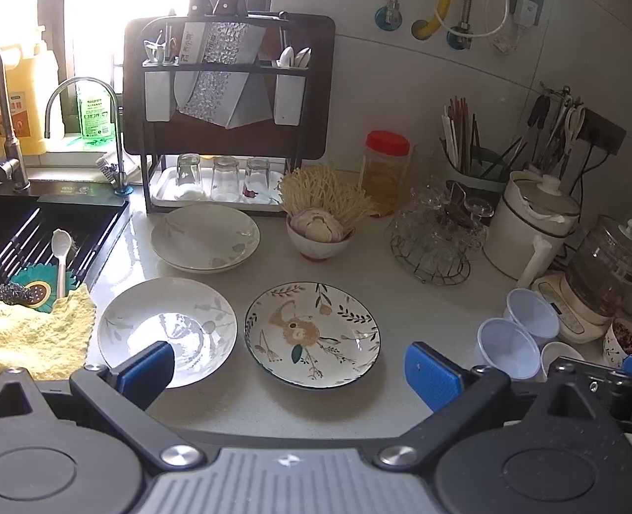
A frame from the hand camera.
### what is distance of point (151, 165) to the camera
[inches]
Roughly 26.9 in from the viewpoint.

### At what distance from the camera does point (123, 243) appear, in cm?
Approximately 60.2 cm.

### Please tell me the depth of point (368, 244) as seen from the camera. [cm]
72.1 cm from the camera.

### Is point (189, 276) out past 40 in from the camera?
no

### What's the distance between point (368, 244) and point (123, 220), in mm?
The distance is about 485 mm.

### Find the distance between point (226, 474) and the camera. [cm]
5.3 cm from the camera.

